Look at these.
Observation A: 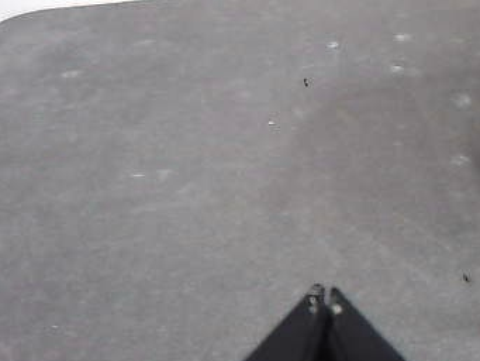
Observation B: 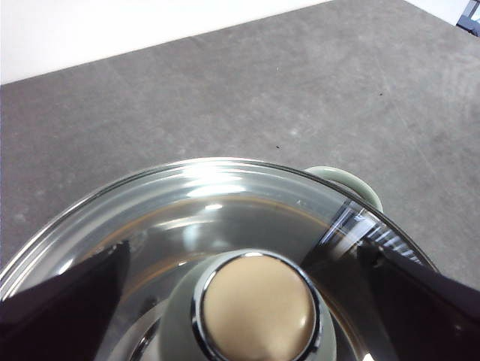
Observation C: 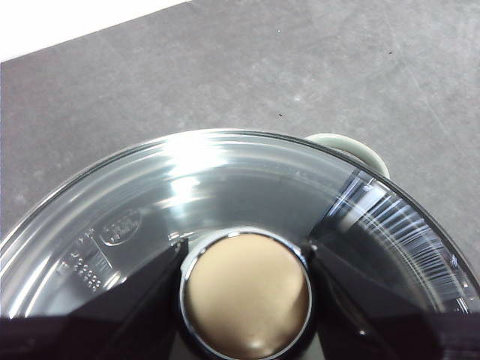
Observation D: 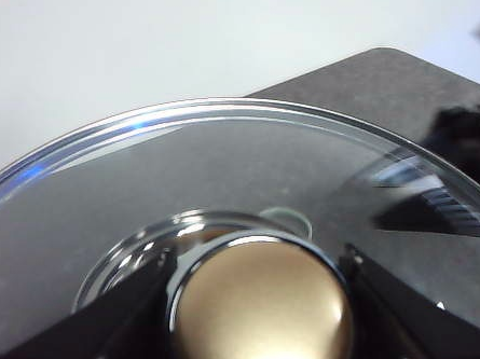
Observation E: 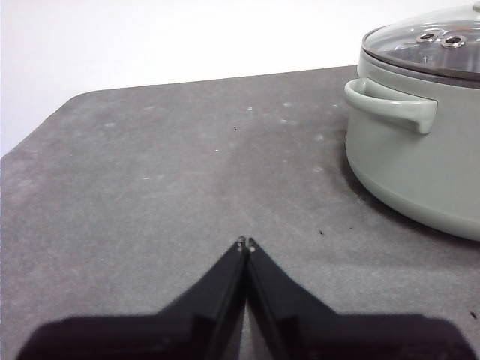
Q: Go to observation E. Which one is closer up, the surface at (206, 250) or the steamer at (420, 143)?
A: the steamer at (420, 143)
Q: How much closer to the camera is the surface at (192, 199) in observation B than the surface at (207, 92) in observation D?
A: 72.3 centimeters
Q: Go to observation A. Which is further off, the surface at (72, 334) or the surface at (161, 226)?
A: the surface at (161, 226)
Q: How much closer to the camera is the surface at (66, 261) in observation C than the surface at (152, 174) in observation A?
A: 24.3 centimeters
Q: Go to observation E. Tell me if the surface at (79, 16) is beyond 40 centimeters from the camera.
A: yep
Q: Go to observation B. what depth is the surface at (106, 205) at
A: 20.0 centimeters
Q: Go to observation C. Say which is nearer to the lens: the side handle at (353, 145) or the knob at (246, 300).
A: the knob
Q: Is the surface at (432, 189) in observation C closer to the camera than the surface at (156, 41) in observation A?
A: yep
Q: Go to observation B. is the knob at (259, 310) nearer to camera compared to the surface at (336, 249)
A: yep
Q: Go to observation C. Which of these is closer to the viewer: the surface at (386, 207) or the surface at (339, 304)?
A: the surface at (339, 304)
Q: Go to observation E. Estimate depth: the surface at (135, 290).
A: 26.7 centimeters
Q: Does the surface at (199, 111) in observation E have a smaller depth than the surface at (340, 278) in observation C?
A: nope
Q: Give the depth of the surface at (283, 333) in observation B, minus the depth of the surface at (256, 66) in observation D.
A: -87.0 centimeters
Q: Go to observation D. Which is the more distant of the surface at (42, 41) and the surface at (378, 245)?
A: the surface at (42, 41)
